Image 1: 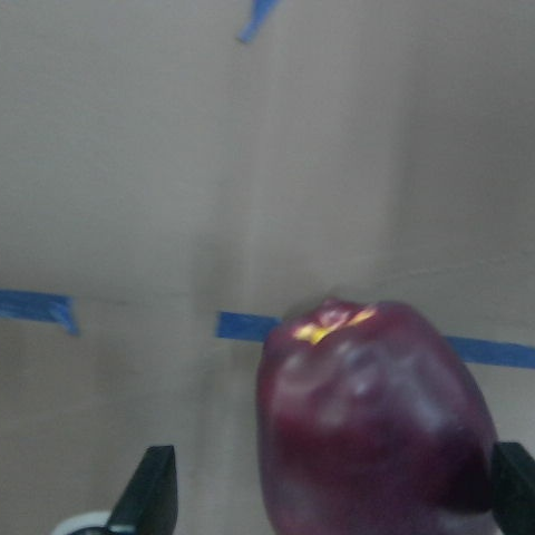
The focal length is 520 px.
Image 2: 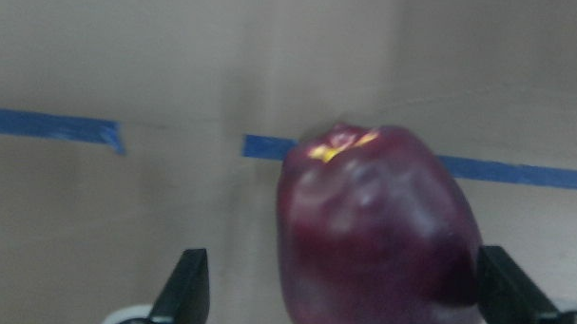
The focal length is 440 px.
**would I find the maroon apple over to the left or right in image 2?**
right

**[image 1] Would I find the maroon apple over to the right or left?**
right

